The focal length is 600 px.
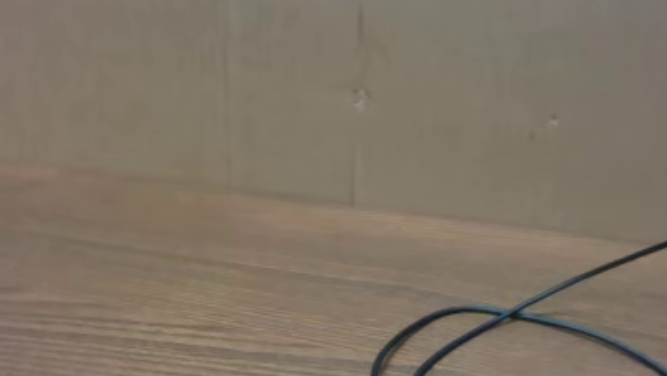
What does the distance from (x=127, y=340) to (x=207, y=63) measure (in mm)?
340

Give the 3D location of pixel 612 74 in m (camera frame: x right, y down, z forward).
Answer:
(0.255, -0.103, 0.545)

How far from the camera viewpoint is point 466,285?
0.501 meters

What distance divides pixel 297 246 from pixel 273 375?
18.7cm

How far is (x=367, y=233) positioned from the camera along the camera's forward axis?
596 millimetres

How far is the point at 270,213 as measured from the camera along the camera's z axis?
0.637 meters

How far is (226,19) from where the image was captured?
2.094 ft

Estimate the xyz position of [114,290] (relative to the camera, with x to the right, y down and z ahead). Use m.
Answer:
(-0.180, 0.085, 0.488)

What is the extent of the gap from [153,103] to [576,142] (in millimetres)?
460

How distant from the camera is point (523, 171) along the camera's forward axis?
1.959 feet

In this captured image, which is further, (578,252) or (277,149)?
(277,149)

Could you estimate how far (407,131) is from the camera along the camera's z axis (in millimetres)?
619

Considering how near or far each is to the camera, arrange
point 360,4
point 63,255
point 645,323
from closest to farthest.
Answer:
point 645,323, point 63,255, point 360,4

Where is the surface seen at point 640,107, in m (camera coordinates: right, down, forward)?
(0.282, -0.074, 0.547)

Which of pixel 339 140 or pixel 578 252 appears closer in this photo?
pixel 578 252

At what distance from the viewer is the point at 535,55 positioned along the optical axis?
0.560 meters

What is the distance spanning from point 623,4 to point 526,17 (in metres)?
0.081

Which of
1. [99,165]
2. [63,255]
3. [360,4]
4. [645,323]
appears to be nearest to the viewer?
[645,323]

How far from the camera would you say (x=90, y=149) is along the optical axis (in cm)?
74.2

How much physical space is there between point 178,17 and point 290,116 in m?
0.159

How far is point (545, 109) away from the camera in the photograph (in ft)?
1.877

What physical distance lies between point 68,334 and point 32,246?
0.164 meters

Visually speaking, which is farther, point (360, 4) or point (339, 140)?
point (339, 140)
